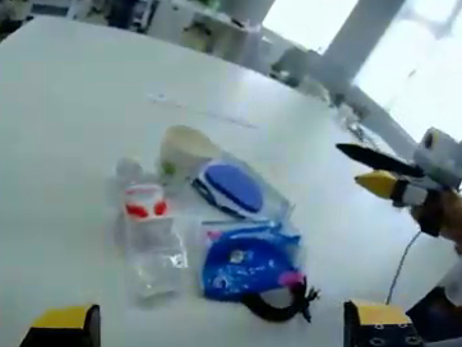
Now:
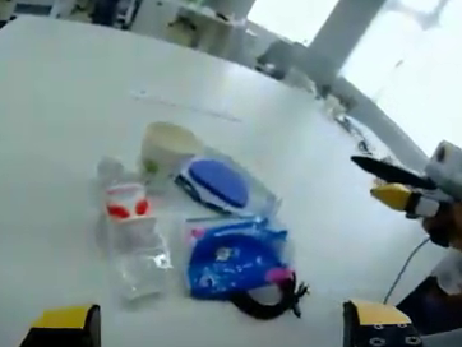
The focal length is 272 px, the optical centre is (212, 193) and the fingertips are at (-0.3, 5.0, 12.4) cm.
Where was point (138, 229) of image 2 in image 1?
[156, 229]
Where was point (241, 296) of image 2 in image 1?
[254, 298]
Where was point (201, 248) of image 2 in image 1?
[216, 249]
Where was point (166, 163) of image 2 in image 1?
[184, 166]
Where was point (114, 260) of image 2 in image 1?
[131, 259]
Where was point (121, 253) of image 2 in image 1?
[138, 251]
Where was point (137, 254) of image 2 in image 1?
[154, 253]
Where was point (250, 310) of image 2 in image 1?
[262, 313]
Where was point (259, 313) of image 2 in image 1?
[271, 315]
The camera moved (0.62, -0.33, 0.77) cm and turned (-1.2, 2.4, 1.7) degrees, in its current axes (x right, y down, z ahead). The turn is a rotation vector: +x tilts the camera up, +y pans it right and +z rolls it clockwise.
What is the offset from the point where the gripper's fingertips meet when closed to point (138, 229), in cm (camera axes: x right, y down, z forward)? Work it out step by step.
Same point in image 1: (156, 229)
Lens distortion: small
Corrected for the turn = (156, 229) rotated by (1.2, -2.4, -1.7) degrees = (145, 225)
Disparity in x = 145 - 138 = 7 px, too small to triangulate
Depth by eye ~ 26.5 cm
Right of the camera ~ -7.4 cm
Down from the camera ~ 3.7 cm
From the fingertips = (right, down, depth) - fingertips = (-7.4, 3.7, 26.5) - (-0.3, 5.0, 12.4) = (-7.1, -1.3, 14.1) cm
Between the fingers? no
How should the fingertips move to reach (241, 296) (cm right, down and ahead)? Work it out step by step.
Same point in image 1: (254, 298)
Lens distortion: small
Corrected for the turn = (254, 298) rotated by (1.2, -2.4, -1.7) degrees = (245, 290)
Disparity in y = 290 - 296 = -6 px, too small to triangulate
Depth by eye ~ 31.0 cm
Right of the camera ~ 3.5 cm
Down from the camera ~ 12.5 cm
From the fingertips = (right, down, depth) - fingertips = (3.5, 12.5, 31.0) - (-0.3, 5.0, 12.4) = (3.8, 7.5, 18.6) cm
Between the fingers? no
